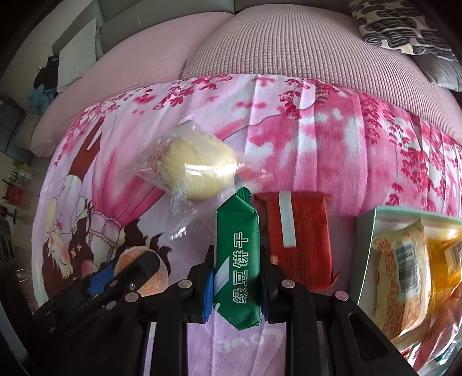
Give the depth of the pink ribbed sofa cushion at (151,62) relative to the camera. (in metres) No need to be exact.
0.27 metres
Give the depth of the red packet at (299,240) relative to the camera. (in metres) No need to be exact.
0.10 metres
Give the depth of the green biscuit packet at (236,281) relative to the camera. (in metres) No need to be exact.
0.09 metres
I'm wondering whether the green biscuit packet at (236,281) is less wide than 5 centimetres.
yes
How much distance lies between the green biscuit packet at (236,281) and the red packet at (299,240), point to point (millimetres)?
44 millimetres
